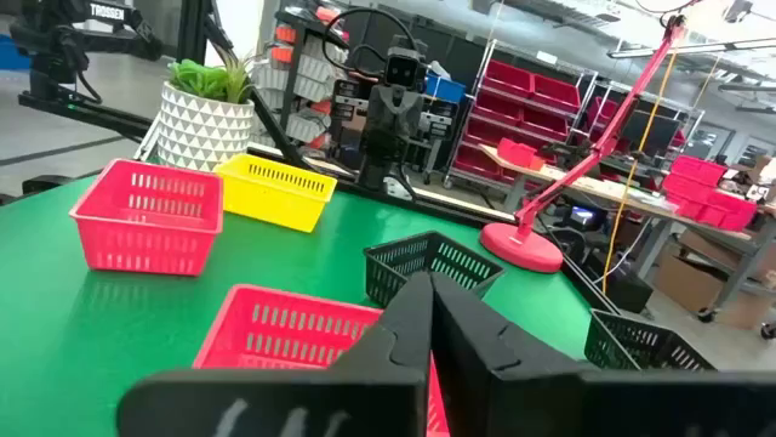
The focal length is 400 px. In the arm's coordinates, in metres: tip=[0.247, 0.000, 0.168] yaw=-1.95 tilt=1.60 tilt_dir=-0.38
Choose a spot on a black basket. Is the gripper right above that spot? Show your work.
Black basket: at (429, 253)
Going straight down, the gripper lands: below the picture
Error right in the picture ≈ 0.081 m
Error up in the picture ≈ 0.372 m
Picture right, in the arm's axes = (cos(yaw), sin(yaw)) = (cos(-1.95), sin(-1.95)) = (-0.370, -0.929)
Picture up, in the arm's axes = (-sin(yaw), cos(yaw)) = (0.929, -0.370)
Move = error right × picture right + error up × picture up = 0.081 × (-0.370, -0.929) + 0.372 × (0.929, -0.370) = (0.316, -0.213) m
Target = tip + move = (0.247, 0.000) + (0.316, -0.213) = (0.563, -0.213) m
Distance to move = √(0.316² + (-0.213)²) = 0.381 m
Lined up (within 0.02 m)? 0.381 ≥ 0.02, so no
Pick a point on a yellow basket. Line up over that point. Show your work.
Yellow basket: at (275, 193)
Going straight down, the gripper lands: below the picture
Error right in the picture ≈ -0.128 m
Error up in the picture ≈ 0.386 m
Picture right, in the arm's axes = (cos(yaw), sin(yaw)) = (cos(-1.95), sin(-1.95)) = (-0.370, -0.929)
Picture up, in the arm's axes = (-sin(yaw), cos(yaw)) = (0.929, -0.370)
Move = error right × picture right + error up × picture up = -0.128 × (-0.370, -0.929) + 0.386 × (0.929, -0.370) = (0.406, -0.024) m
Target = tip + move = (0.247, 0.000) + (0.406, -0.024) = (0.653, -0.024) m
Distance to move = √(0.406² + (-0.024)²) = 0.407 m
Lined up before moving (within 0.02 m)? 0.407 ≥ 0.02, so no
